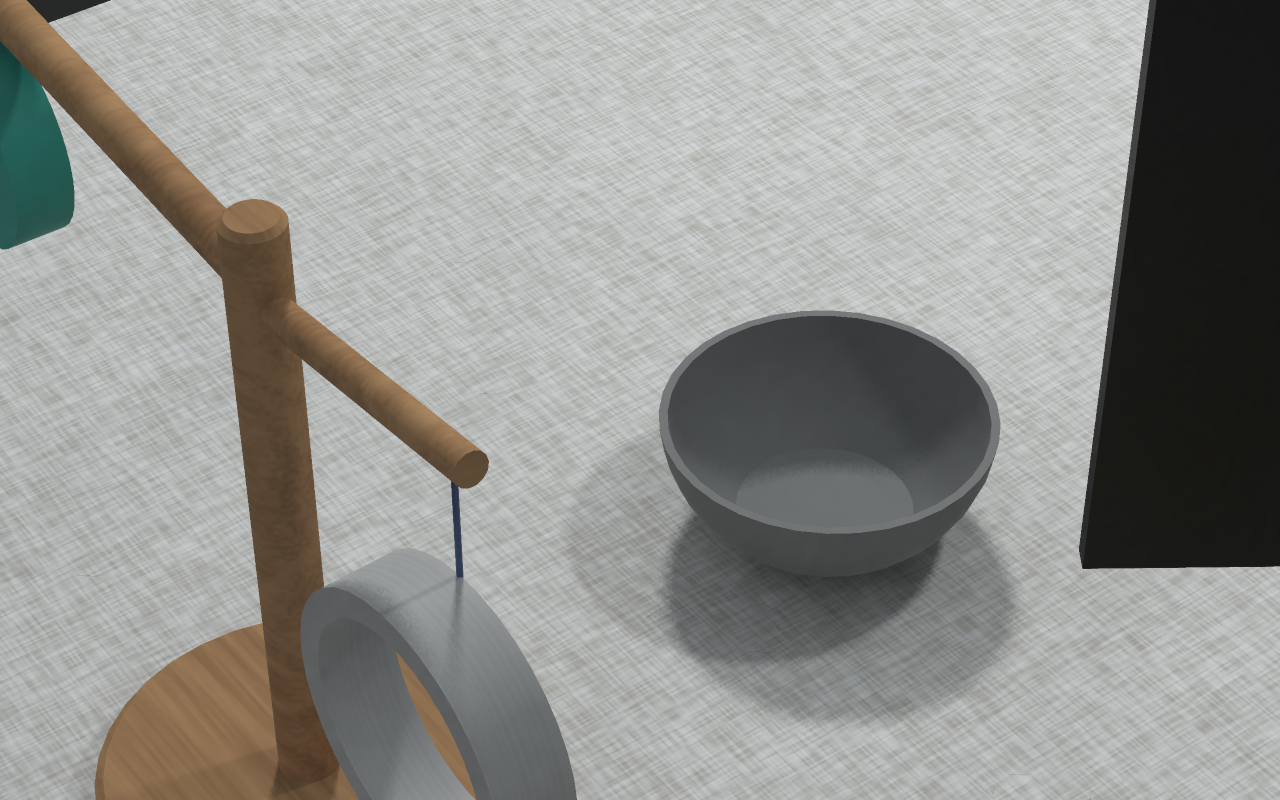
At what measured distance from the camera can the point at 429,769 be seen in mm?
826

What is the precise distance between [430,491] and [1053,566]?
0.708 feet

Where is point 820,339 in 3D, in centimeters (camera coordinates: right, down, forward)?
(6.3, -2.1, 104.4)

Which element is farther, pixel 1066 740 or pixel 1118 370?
pixel 1066 740

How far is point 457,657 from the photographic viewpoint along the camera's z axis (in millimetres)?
751

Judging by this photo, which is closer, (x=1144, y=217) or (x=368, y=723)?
(x=1144, y=217)

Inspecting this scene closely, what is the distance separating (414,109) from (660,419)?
0.268 meters

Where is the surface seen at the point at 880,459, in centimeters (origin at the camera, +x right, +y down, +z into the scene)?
(8.4, 2.1, 104.2)

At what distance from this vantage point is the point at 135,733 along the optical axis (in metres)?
0.932

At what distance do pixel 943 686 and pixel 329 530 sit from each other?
217 mm

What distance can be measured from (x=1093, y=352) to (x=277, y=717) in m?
0.355

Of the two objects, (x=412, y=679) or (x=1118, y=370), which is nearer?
(x=1118, y=370)

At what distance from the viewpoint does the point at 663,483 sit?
1.041 meters

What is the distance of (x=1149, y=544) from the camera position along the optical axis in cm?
84.3

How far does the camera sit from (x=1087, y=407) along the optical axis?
1.072 m

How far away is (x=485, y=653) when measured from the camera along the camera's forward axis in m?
0.753

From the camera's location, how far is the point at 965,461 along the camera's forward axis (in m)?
1.014

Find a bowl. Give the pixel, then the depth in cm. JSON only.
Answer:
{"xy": [828, 439], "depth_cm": 104.8}
